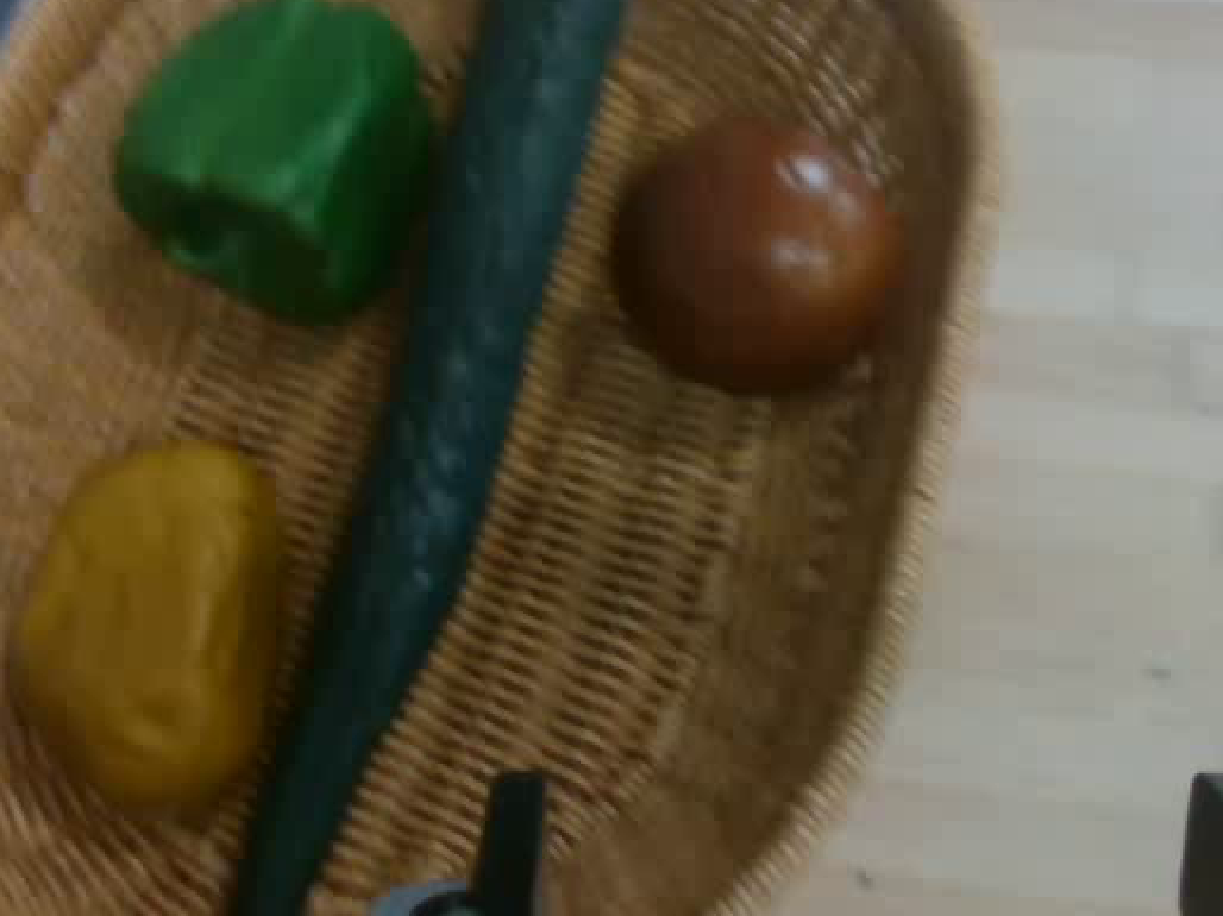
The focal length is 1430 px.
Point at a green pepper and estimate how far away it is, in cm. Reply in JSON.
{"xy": [274, 148], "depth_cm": 38.9}
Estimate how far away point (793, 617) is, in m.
0.369
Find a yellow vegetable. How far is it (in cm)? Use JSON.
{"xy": [148, 622], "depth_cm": 36.0}
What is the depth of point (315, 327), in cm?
42.6
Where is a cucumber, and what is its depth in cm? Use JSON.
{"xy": [443, 415], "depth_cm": 37.7}
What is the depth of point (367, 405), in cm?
41.7
